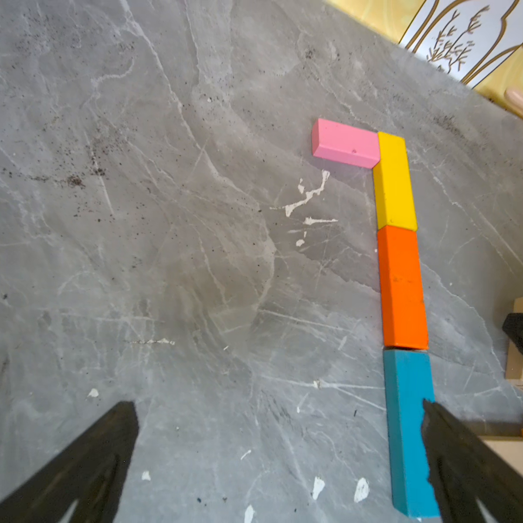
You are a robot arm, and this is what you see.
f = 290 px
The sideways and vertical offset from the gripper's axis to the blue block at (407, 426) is 87 mm to the right and 92 mm down.
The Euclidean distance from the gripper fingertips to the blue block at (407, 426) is 140 mm.
